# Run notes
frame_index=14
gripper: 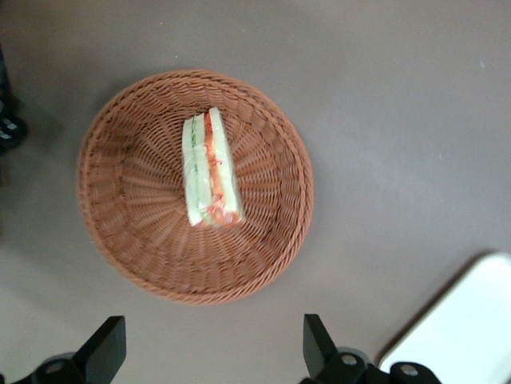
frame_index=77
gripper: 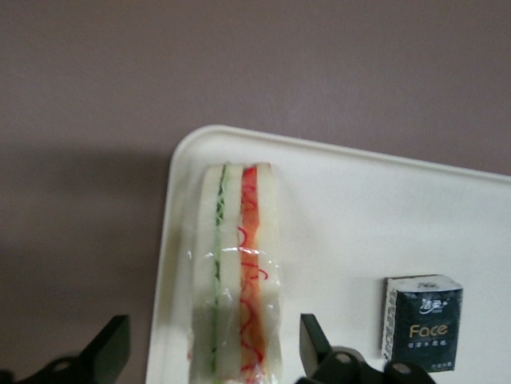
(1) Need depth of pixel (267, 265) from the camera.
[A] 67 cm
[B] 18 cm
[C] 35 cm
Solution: B
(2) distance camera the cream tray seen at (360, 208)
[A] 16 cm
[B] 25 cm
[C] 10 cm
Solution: B
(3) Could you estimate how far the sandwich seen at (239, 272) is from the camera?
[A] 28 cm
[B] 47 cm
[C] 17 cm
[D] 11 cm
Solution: C
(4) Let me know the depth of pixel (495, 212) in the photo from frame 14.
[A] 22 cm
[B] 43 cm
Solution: B
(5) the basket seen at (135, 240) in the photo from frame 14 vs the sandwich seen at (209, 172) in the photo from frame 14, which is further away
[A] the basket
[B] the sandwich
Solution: A
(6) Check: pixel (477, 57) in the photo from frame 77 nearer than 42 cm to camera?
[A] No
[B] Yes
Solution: B
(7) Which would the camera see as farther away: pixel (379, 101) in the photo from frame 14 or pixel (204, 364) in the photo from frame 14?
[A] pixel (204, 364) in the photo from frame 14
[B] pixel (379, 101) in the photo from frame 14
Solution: A
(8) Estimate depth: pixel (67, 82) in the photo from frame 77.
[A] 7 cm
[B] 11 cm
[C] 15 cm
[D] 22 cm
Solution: D
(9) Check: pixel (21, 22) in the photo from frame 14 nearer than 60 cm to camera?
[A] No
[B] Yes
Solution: B
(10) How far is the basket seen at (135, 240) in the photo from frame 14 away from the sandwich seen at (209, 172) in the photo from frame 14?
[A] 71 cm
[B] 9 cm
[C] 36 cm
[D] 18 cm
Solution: D
